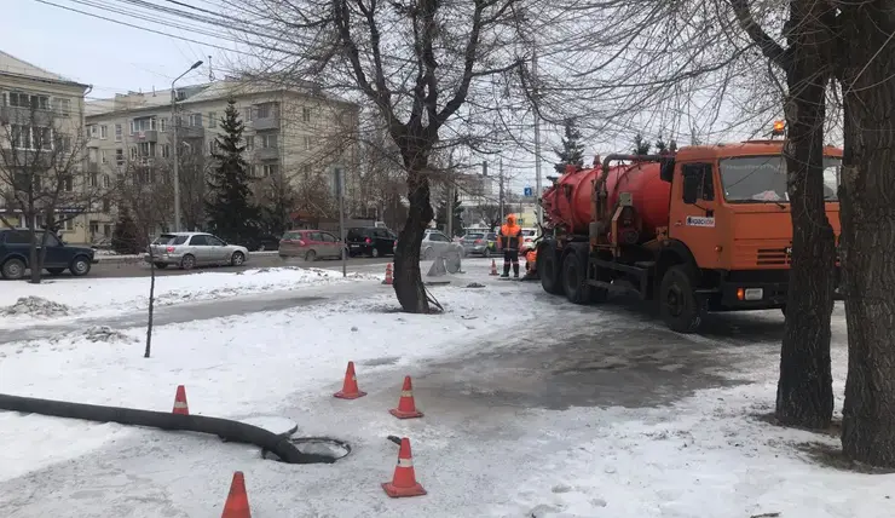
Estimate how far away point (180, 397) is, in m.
6.20
